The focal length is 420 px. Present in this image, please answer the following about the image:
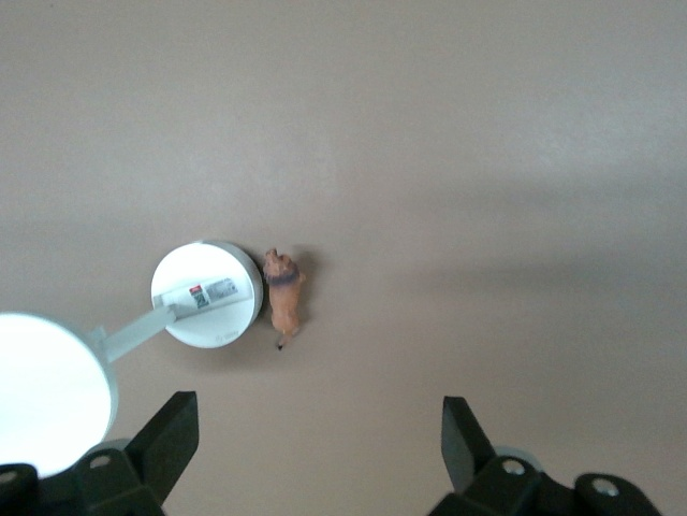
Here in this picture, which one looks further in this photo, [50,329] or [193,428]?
[50,329]

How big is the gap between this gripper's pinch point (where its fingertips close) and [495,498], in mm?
84

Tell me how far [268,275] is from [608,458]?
0.456m

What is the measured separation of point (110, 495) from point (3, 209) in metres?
0.539

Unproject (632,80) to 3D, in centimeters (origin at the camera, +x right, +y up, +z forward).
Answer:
(28.9, 18.4, 41.7)

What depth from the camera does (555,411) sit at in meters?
0.488

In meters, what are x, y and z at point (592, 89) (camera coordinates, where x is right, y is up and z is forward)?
(0.250, 0.176, 0.421)

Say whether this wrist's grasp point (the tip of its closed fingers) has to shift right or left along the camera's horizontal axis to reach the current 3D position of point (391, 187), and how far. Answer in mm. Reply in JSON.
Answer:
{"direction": "right", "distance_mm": 59}

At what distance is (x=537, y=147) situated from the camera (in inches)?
17.12

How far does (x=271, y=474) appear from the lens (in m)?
0.529

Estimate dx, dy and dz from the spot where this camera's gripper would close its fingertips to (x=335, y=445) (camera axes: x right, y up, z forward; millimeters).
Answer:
(-4, -165, 351)

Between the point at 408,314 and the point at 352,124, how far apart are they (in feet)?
0.720

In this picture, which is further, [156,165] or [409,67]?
[156,165]

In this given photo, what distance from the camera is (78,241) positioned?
48.7 centimetres

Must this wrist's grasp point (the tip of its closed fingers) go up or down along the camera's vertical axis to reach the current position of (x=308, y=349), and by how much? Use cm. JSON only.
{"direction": "down", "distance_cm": 4.1}

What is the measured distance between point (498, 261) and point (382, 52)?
25.5 cm

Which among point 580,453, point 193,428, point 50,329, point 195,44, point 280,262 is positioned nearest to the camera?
point 193,428

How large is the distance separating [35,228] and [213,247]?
9.07 inches

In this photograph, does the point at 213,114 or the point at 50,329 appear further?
the point at 213,114

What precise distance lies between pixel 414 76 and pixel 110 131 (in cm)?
33.9

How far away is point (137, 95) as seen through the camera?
0.451 metres

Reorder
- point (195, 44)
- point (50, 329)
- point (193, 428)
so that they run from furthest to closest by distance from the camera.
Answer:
1. point (195, 44)
2. point (50, 329)
3. point (193, 428)

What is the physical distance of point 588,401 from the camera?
1.585ft

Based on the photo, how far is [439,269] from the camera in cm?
46.6

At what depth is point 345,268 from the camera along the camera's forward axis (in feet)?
1.553

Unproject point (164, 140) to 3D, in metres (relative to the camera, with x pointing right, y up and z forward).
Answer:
(-0.202, 0.135, 0.458)

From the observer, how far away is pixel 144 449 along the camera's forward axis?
11.4 cm
